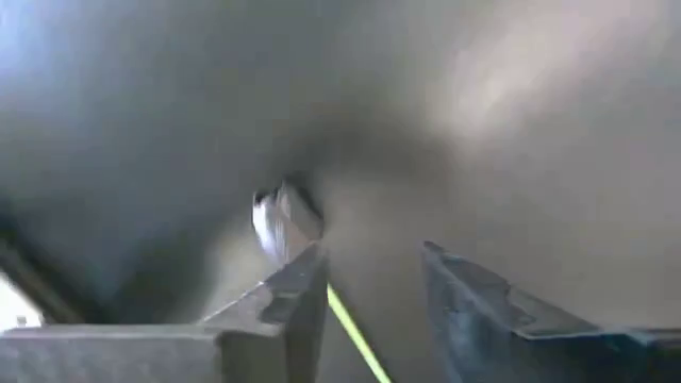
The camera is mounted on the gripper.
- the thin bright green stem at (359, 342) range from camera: 9.5 inches.
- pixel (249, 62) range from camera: 7.7 inches.
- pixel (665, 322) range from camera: 9.0 inches.
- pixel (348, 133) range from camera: 8.0 inches.
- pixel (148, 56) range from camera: 7.7 inches.
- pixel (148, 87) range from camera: 7.9 inches.
